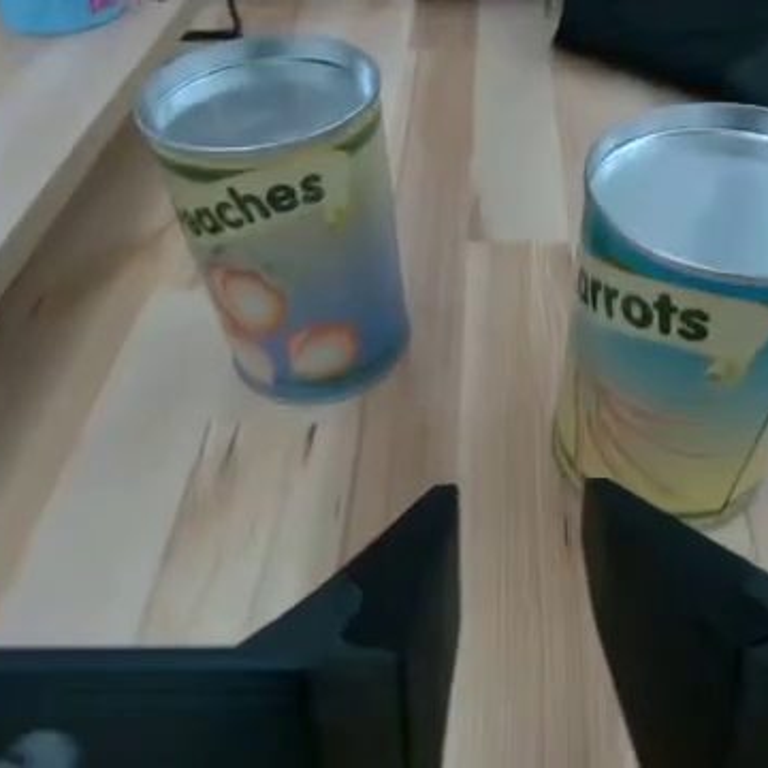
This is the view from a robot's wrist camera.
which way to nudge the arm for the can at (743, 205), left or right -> Right
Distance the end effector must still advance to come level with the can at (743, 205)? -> 6.1cm
